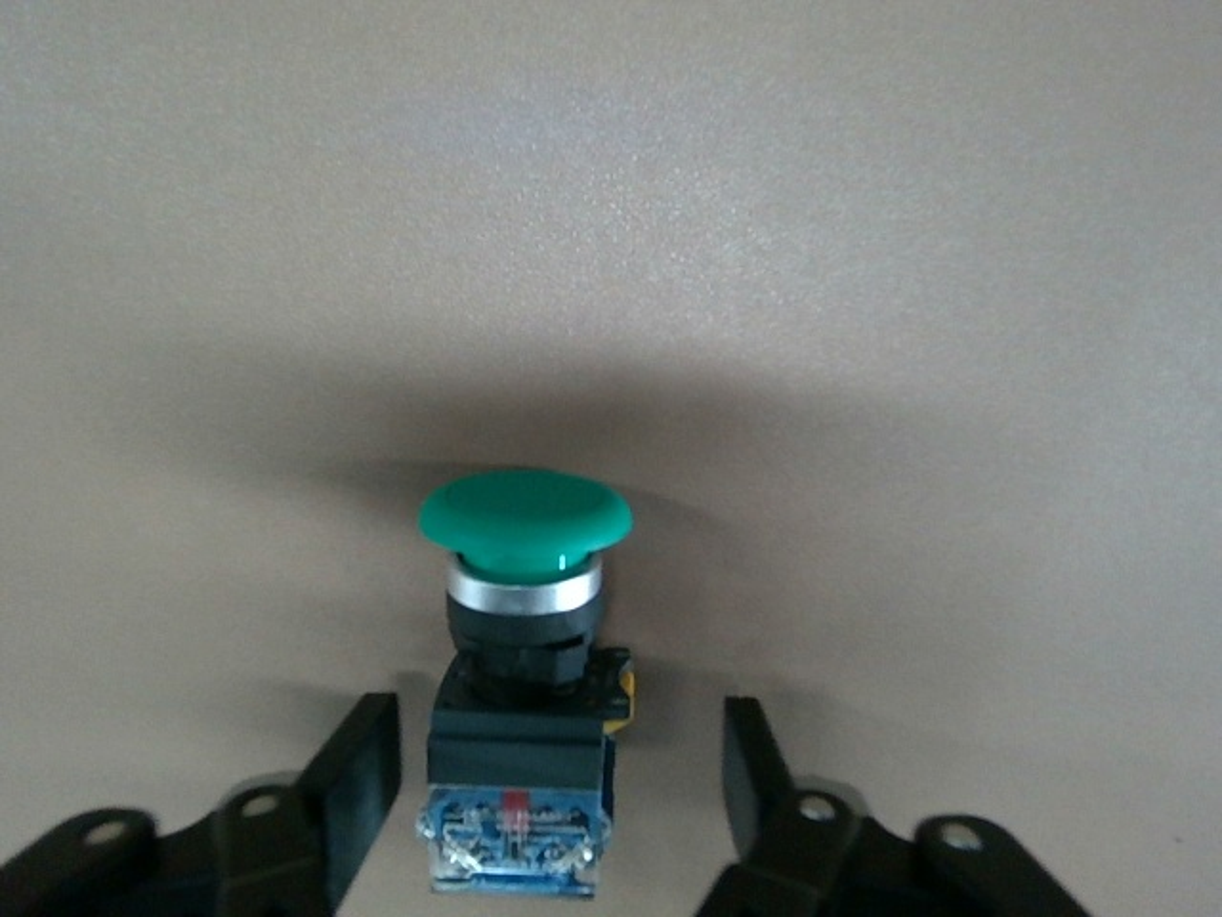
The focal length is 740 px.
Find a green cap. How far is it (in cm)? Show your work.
Pixel: (524, 526)
Edge pixels: (421, 527), (629, 527)
Apparent size = 629 - 421 = 208 px
Real size ≈ 3.7 cm
Distance from the camera = focal length · real size / apparent size = 740 · 3.7 / 208 = 13.2 cm
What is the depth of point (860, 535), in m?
0.157
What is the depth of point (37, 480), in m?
0.159
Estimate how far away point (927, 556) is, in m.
0.158
